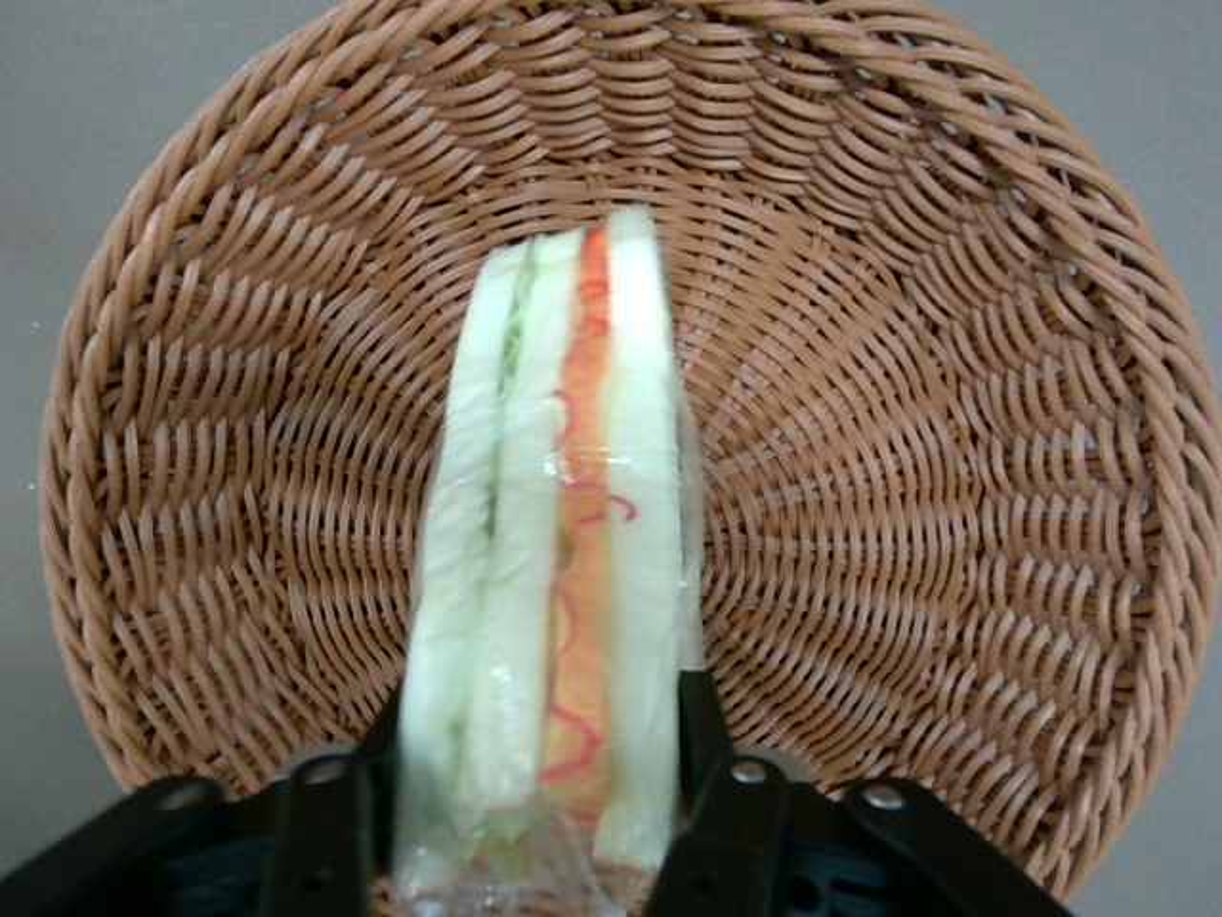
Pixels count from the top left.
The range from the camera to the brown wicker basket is 8.5 in.
